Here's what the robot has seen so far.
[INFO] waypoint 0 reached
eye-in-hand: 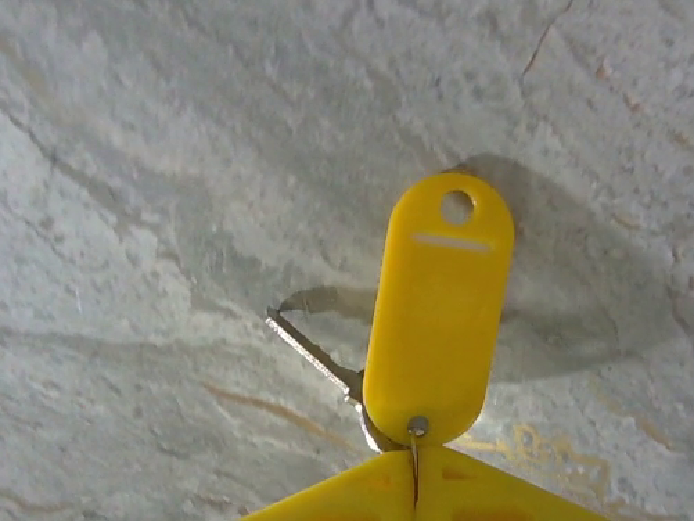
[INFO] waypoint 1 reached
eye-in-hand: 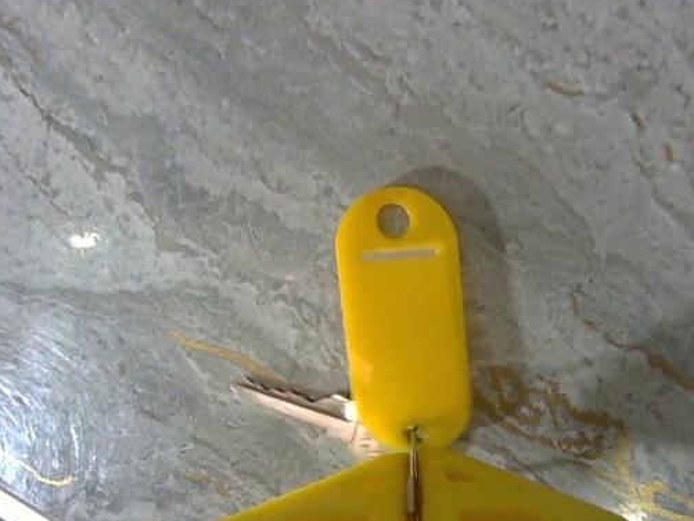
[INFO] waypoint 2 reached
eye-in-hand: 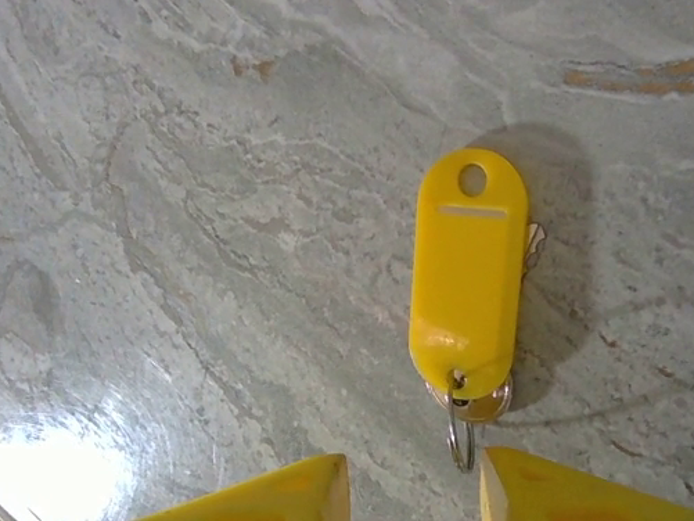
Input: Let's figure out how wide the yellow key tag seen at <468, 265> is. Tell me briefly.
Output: Something like 21 mm.
